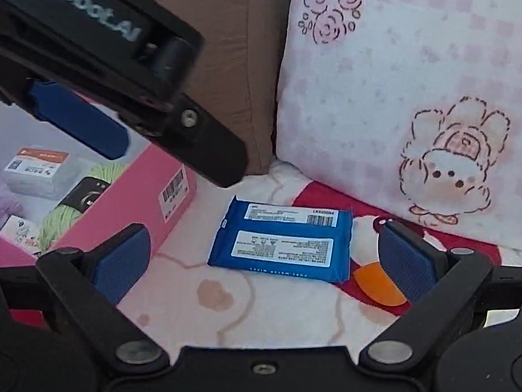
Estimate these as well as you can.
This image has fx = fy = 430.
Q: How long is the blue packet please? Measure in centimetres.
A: 12.7 centimetres
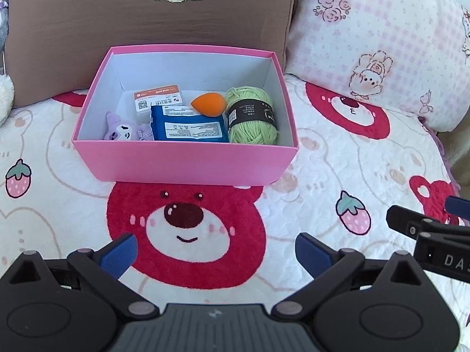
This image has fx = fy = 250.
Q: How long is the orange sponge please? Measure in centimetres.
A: 5.6 centimetres
